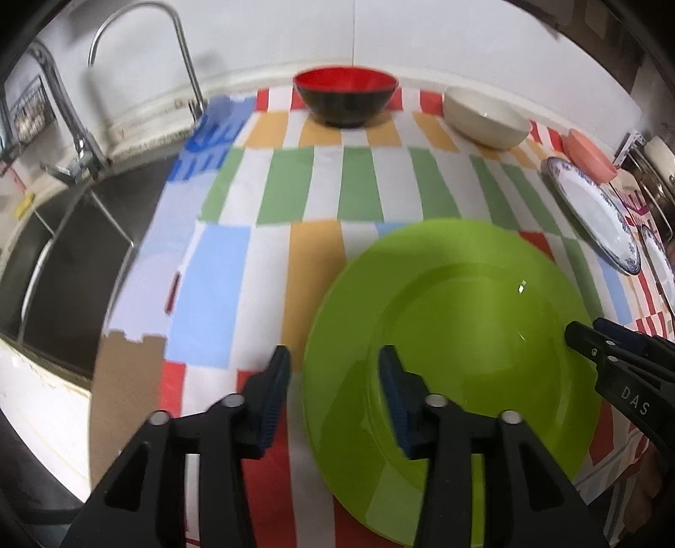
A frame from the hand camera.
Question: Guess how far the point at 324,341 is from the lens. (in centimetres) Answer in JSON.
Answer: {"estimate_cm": 12.8}

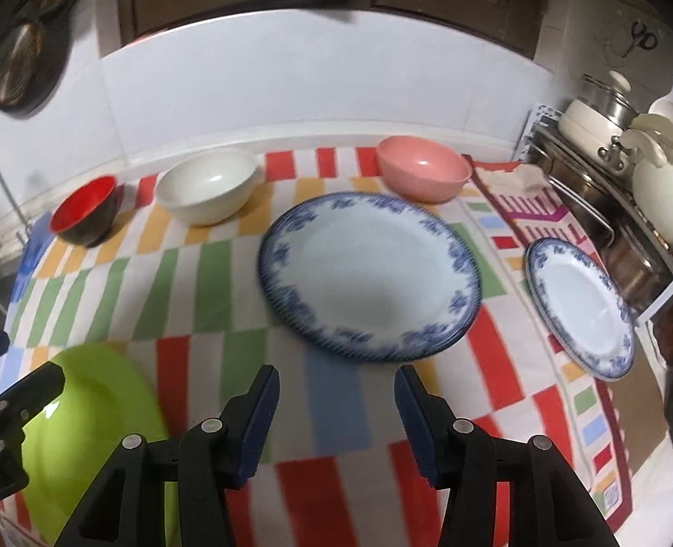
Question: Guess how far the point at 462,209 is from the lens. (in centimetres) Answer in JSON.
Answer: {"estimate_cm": 34.9}

